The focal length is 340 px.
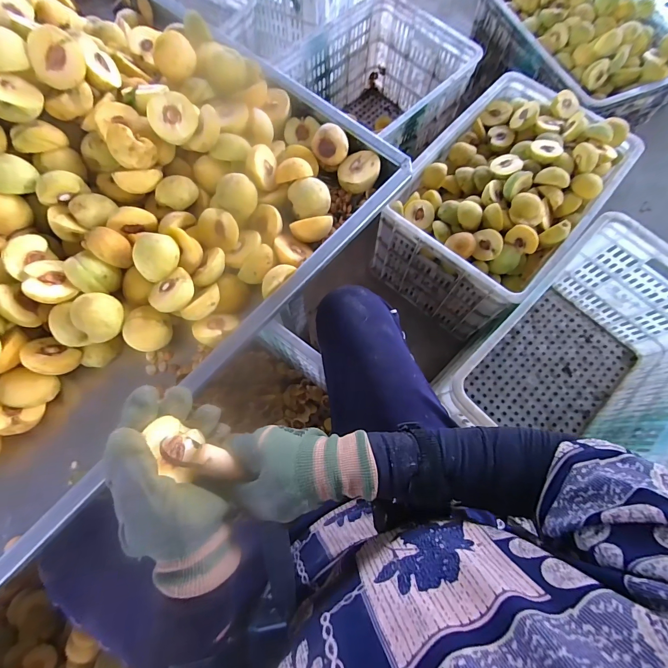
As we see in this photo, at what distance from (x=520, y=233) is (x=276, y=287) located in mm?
503

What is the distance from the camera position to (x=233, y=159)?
1.689 feet

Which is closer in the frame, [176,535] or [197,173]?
[176,535]

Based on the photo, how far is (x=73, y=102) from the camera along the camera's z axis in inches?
17.67

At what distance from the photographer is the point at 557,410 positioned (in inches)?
32.45

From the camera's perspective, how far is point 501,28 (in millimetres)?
900

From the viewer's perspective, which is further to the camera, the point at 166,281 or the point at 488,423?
the point at 488,423

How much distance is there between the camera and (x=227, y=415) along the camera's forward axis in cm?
80.2

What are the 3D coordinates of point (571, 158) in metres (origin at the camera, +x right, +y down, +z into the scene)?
(0.485, -0.359, 0.703)

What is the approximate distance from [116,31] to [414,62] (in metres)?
0.755

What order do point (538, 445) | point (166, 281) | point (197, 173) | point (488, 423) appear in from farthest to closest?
point (488, 423) > point (197, 173) > point (166, 281) > point (538, 445)

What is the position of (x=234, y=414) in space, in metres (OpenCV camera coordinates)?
(-0.233, 0.188, 0.806)

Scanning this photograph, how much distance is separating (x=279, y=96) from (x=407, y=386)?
1.642ft

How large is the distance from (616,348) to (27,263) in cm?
118.5

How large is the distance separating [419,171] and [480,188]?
134 millimetres

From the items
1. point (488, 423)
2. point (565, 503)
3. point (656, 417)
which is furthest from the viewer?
point (656, 417)

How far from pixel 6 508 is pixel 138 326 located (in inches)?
10.57

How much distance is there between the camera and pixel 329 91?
3.286 feet

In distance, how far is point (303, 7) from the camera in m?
0.938

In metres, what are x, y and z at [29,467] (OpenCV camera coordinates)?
(-0.389, 0.171, 0.440)

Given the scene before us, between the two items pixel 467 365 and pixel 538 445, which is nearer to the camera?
pixel 538 445

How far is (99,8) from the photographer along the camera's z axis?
27.80 inches

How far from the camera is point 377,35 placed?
0.968 meters
